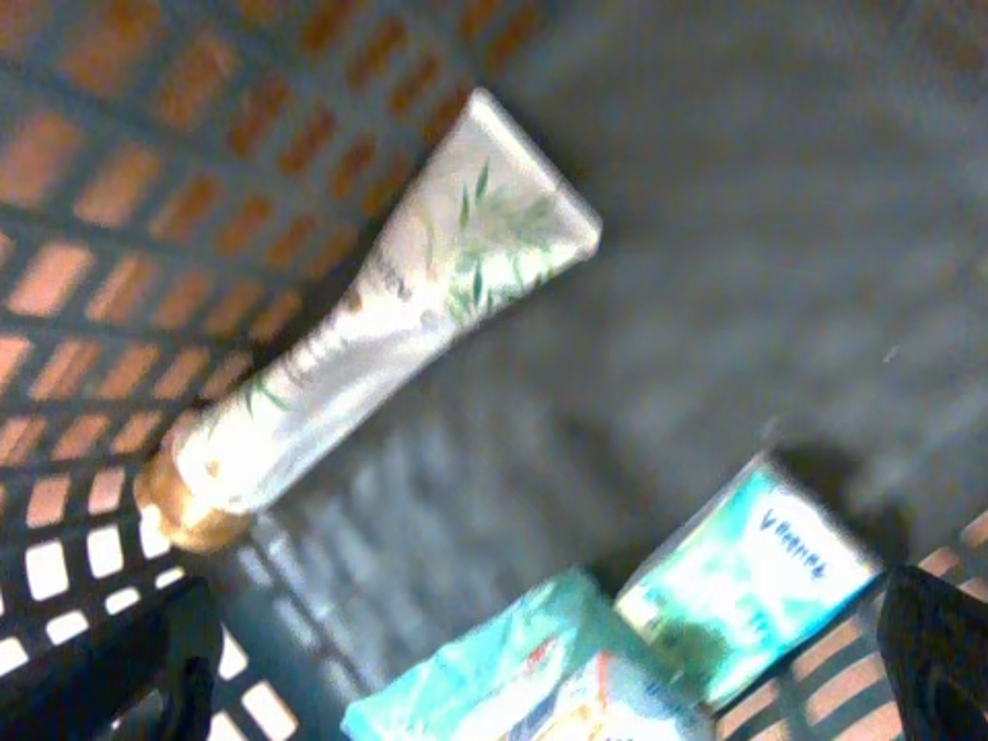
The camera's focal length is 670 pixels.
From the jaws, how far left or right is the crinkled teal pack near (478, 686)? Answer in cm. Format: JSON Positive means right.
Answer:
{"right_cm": -2.8}
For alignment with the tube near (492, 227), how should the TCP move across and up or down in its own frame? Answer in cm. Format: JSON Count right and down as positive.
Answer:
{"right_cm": -2.2, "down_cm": -1.2}
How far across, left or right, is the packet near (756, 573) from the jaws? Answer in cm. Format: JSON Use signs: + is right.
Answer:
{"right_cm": 7.0}
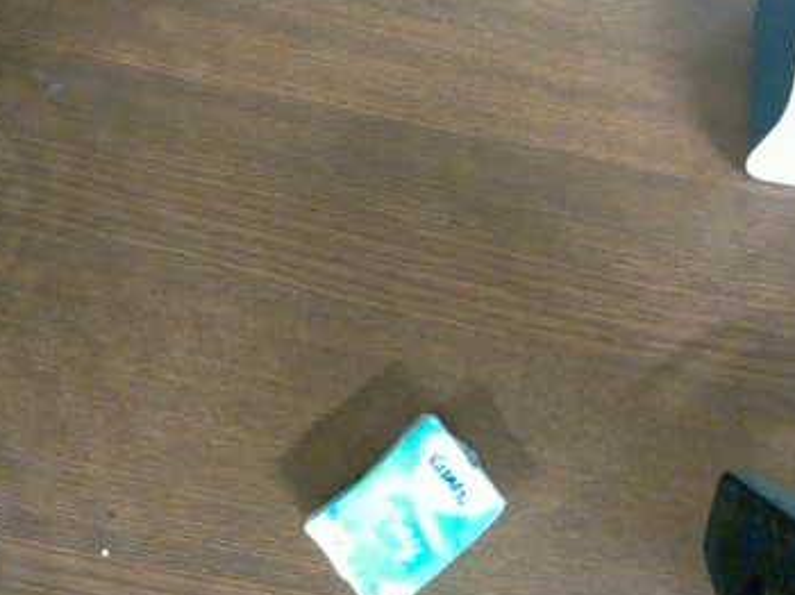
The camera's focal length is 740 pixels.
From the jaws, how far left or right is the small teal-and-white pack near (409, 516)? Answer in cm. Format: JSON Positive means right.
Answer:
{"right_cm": 2.6}
